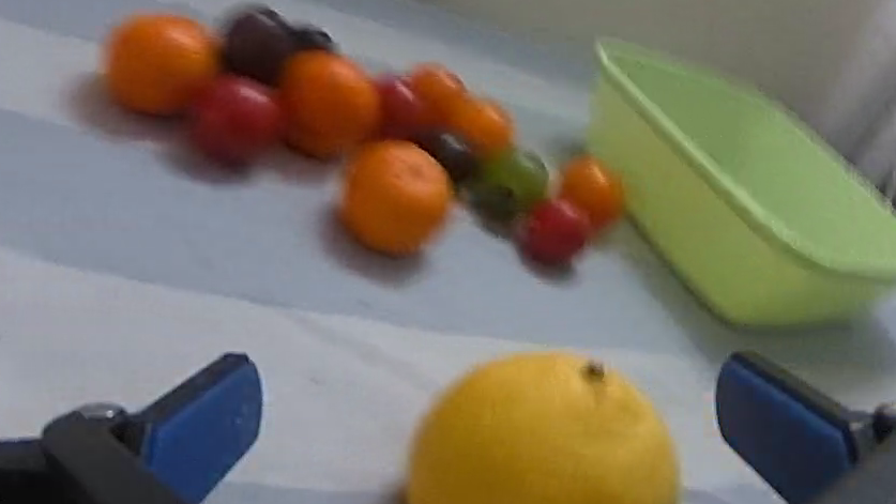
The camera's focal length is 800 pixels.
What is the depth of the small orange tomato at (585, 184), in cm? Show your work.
True size ≈ 3.1 cm
Edge pixels: (566, 166), (619, 214)
Apparent size = √((619 - 566)² + (214 - 166)²) = 72 px
Depth = focal length × true size / apparent size = 800 × 3.1 / 72 = 34.4 cm
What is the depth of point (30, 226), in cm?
20.6
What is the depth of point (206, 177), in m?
0.263
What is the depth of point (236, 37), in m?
0.269
